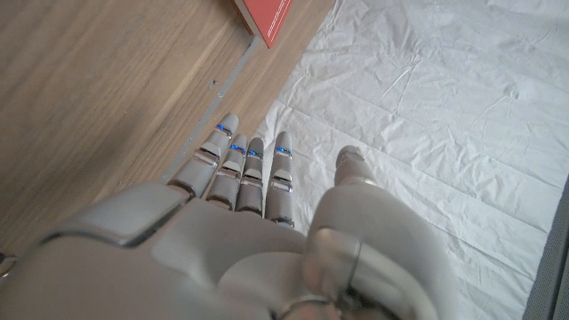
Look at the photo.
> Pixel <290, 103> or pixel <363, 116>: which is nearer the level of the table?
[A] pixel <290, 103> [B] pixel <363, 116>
A
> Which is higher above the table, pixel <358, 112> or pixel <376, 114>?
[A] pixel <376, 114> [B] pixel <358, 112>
A
